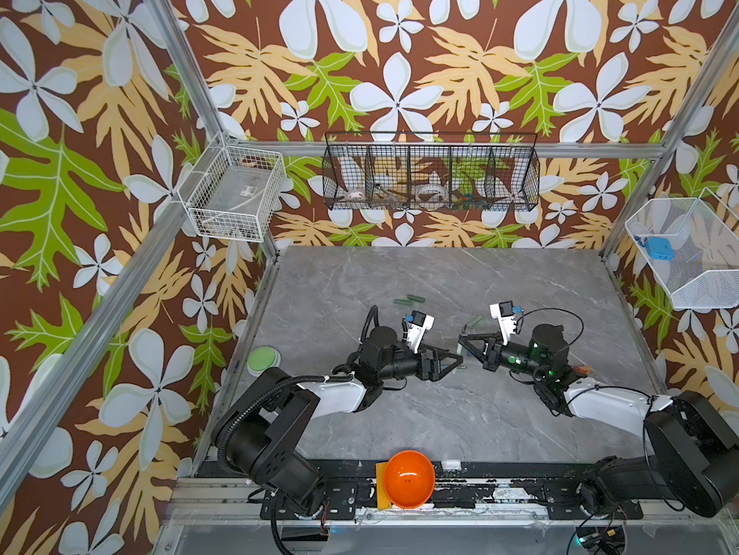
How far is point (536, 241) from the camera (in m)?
1.243
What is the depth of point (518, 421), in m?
0.871
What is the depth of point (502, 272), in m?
1.175
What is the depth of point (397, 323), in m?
0.779
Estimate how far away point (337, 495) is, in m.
0.759
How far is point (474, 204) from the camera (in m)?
0.964
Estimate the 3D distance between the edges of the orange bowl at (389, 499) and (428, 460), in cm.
11.2
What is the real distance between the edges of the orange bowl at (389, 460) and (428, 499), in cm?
11.5
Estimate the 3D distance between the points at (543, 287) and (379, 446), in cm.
69.3
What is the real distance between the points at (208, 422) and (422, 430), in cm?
56.2
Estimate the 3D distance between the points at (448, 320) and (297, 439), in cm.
63.8
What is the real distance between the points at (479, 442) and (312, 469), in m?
0.393
